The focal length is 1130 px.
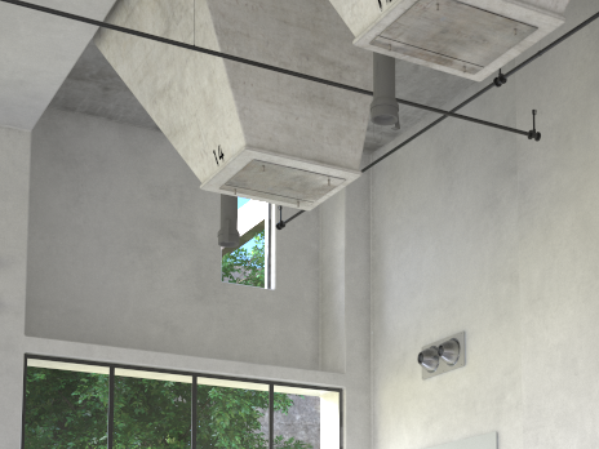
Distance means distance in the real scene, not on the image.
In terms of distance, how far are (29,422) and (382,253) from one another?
65.9 ft

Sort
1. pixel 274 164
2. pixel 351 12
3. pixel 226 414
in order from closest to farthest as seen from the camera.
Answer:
pixel 351 12
pixel 274 164
pixel 226 414

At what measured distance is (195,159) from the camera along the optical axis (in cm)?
1170

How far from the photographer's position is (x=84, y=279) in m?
16.0

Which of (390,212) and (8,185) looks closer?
(8,185)

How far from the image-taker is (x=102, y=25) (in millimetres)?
10158

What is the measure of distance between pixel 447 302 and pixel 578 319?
11.1 feet

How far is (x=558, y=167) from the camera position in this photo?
41.9ft

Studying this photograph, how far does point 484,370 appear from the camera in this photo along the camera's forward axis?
14.1 meters

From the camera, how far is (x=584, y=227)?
12.2 m

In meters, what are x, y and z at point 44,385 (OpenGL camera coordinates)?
(-7.35, -4.62, -33.20)

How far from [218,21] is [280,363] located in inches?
279

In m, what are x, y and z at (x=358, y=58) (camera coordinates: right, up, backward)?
(0.59, 1.56, -11.60)

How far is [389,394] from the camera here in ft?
52.9

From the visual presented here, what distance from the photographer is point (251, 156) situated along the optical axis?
10858 mm

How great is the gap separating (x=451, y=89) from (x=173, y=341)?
5152 millimetres

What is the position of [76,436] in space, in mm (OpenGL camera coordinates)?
(-6419, -6042, -32708)

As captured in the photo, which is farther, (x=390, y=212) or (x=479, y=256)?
(x=390, y=212)

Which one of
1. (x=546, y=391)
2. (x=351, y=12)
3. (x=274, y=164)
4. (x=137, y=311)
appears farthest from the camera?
(x=137, y=311)

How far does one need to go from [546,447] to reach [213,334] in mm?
6116

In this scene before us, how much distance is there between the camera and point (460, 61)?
9.32 m

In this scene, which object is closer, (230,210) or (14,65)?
(230,210)

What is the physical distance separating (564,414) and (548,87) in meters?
3.77
